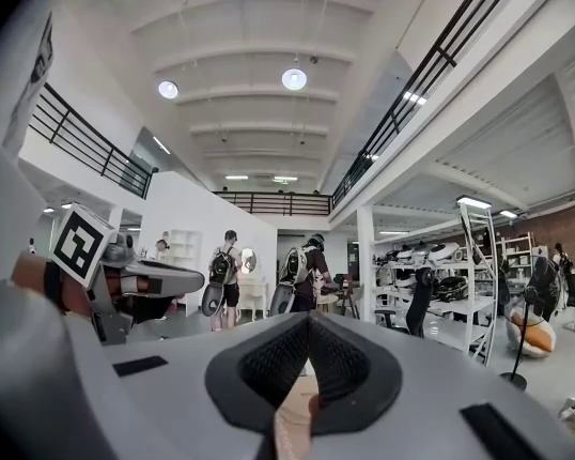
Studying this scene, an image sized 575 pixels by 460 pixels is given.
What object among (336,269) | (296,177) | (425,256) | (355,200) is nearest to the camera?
(425,256)

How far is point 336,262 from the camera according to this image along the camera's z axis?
592.5 centimetres

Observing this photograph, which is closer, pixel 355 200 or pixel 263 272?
pixel 355 200

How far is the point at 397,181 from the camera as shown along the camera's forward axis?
1907 mm

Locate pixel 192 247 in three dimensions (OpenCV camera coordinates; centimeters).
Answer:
(-223.2, 40.2, 359.5)

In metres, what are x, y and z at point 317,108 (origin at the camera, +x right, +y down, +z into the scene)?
(0.906, -4.080, 4.615)

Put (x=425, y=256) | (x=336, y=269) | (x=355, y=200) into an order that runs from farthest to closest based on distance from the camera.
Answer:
(x=336, y=269) → (x=355, y=200) → (x=425, y=256)

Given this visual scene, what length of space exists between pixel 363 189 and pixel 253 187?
23.469ft

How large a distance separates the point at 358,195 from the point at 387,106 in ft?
12.738

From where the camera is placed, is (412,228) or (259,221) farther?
(412,228)

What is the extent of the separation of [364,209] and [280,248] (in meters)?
3.653

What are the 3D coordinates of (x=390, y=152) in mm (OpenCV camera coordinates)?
(1350, -1059, 1775)

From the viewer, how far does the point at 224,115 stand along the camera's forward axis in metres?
5.033

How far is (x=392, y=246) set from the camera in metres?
2.814

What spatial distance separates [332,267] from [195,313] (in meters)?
4.692

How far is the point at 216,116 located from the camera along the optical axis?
5.046 m

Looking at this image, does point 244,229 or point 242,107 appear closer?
point 244,229

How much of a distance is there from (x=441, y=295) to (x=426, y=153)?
5.099 ft

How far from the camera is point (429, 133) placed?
115.6cm

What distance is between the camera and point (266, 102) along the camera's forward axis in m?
4.533

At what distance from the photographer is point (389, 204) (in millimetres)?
3426

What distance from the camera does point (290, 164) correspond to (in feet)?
24.394

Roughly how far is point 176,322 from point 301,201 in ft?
15.880
